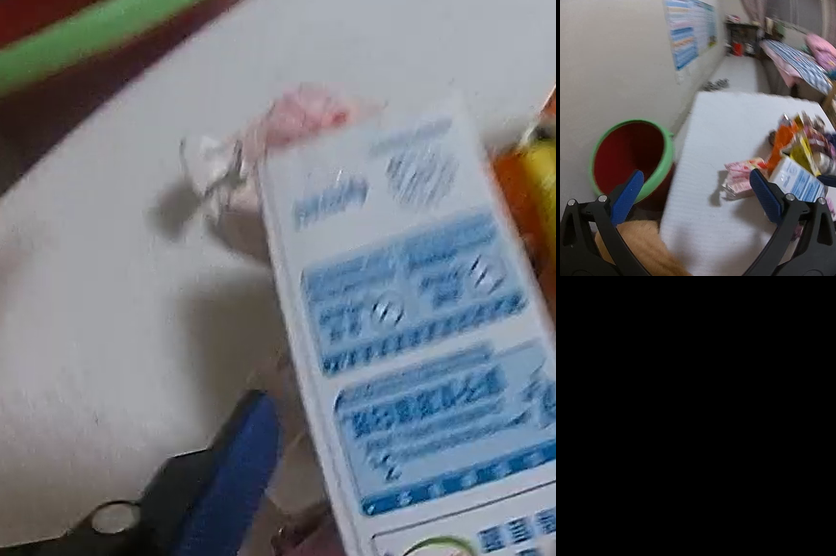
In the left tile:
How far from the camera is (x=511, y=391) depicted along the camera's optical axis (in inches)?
3.79

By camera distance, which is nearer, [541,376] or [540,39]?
[541,376]

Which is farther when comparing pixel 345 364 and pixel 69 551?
pixel 345 364

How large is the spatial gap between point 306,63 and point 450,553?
0.228 m

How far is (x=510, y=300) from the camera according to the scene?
0.331ft

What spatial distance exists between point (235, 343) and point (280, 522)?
0.063m

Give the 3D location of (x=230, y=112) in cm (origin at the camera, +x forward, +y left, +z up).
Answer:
(25.9, 2.4, 7.3)

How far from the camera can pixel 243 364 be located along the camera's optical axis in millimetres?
201

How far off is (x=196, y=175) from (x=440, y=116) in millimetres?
131

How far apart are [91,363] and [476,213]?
0.525 ft

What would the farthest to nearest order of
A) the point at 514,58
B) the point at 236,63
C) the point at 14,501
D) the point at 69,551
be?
the point at 236,63, the point at 514,58, the point at 14,501, the point at 69,551

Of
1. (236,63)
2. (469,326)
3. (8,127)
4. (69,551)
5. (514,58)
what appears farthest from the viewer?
(8,127)

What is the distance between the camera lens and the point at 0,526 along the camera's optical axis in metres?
0.195

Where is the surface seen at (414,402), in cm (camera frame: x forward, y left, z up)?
(10.1, -2.4, -2.2)

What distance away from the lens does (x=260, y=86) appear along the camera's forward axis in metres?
0.263

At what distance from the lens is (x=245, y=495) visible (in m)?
0.096

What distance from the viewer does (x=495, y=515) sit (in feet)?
0.297

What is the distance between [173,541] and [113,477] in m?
0.129

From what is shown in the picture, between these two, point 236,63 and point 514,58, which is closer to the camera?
point 514,58

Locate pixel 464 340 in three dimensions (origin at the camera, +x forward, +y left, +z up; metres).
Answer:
(0.101, -0.033, -0.011)

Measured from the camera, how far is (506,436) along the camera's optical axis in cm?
9.4

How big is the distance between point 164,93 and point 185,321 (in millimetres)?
122

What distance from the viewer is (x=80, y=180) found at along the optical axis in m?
0.261
